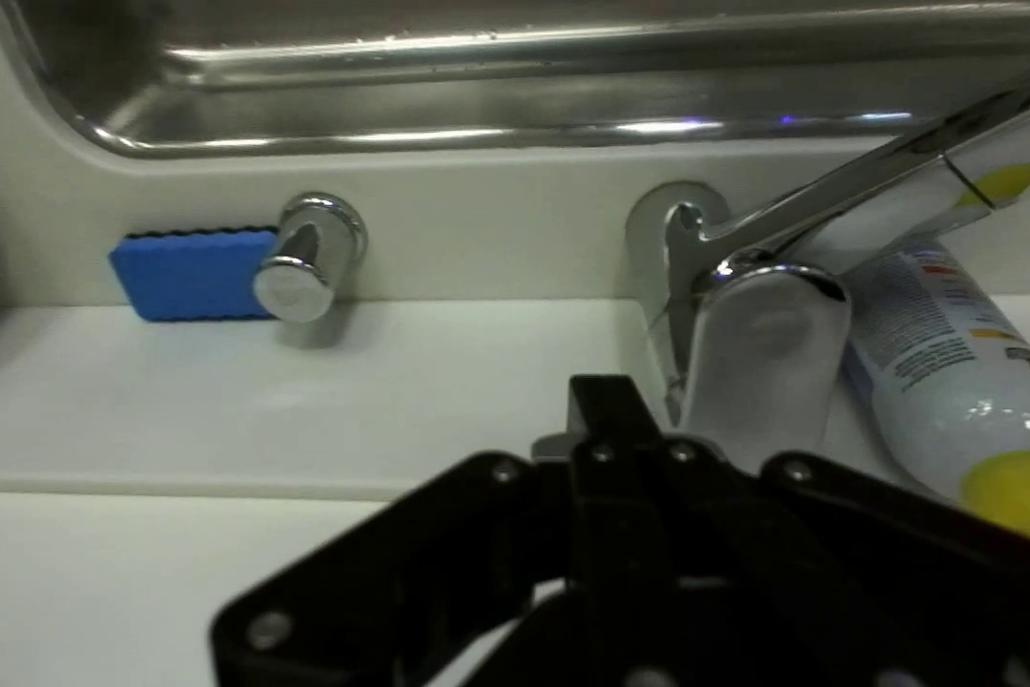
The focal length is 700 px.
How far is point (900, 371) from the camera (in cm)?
29.2
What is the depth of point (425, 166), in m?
0.40
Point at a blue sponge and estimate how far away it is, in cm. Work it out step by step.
Location: (184, 273)
Endpoints: (192, 232), (194, 319)
Size in the image = sqrt((194 - 192)^2 + (319 - 232)^2) = 87 px
True size ≈ 5.7 cm
Depth = focal length * true size / size in the image = 700 * 5.7 / 87 = 45.9 cm
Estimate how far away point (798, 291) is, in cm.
25.3
